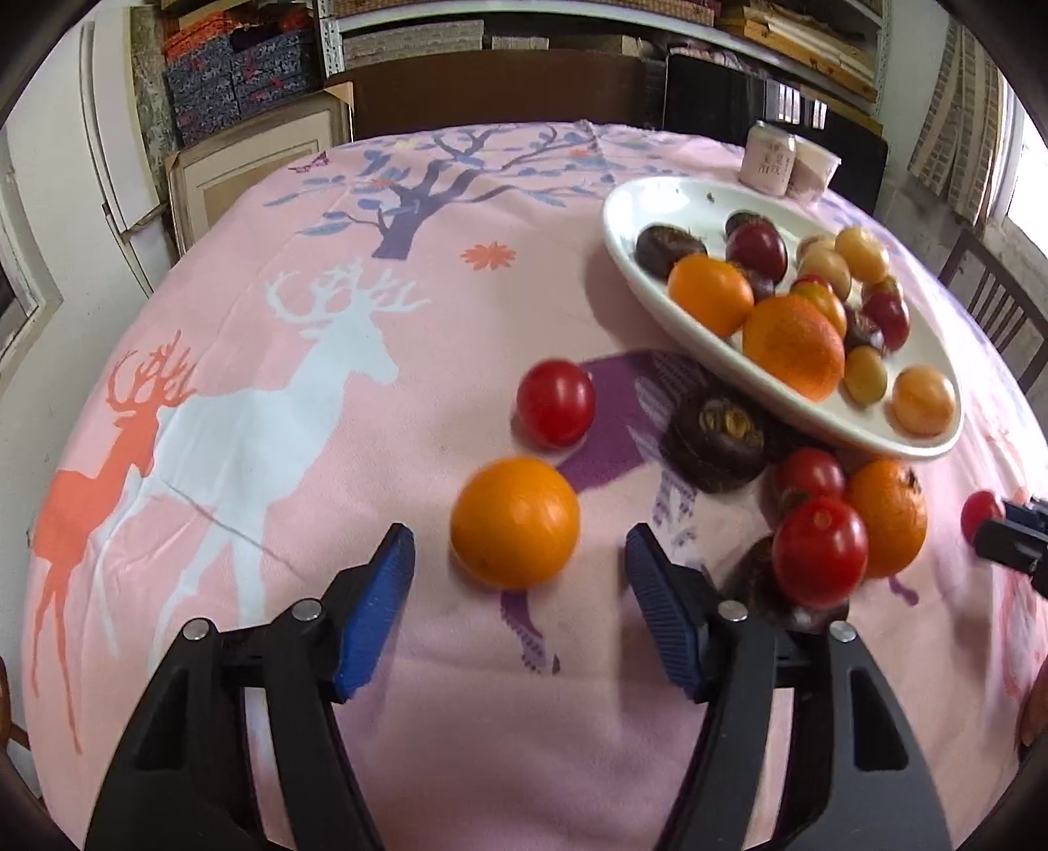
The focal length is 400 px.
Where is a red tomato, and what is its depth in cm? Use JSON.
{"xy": [555, 402], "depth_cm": 13.1}
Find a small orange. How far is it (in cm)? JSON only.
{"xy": [516, 522], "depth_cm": 9.7}
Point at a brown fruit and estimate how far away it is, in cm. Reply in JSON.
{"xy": [721, 435], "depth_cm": 12.7}
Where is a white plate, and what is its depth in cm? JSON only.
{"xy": [655, 196], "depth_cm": 23.4}
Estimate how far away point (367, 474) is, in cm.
13.5
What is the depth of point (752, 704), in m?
0.047
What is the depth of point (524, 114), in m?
0.869
